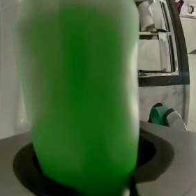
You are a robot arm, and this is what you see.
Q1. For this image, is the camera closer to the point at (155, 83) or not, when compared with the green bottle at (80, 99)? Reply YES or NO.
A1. NO.

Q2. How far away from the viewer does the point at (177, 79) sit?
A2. 32.6 centimeters.

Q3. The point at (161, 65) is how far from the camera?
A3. 29.6 centimeters.

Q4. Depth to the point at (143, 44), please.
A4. 28.4 centimeters.

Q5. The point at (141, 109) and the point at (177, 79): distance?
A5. 16.5 centimeters.

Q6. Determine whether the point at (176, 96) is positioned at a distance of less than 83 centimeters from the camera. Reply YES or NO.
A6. YES.

